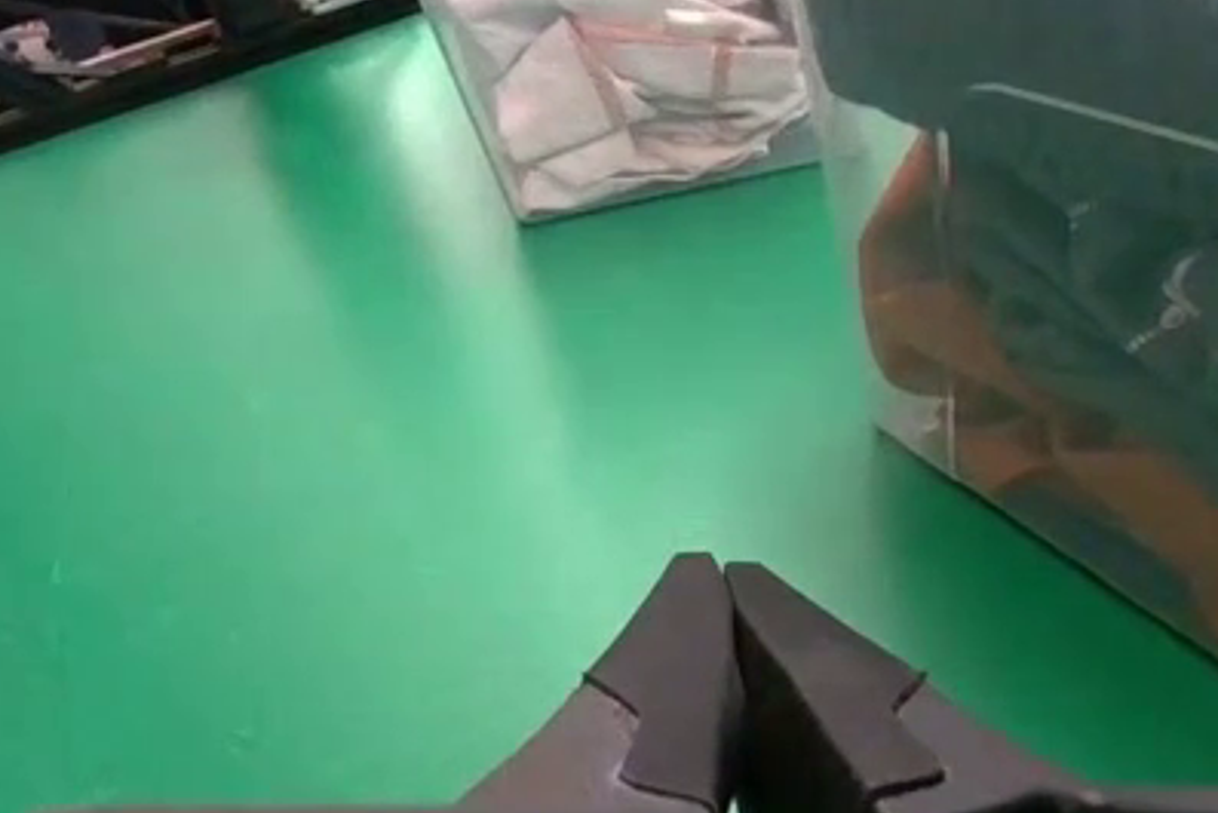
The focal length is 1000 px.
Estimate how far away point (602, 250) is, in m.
0.388
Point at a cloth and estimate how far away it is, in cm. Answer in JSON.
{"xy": [636, 81], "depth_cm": 36.9}
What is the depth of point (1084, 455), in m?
0.203
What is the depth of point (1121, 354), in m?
0.178
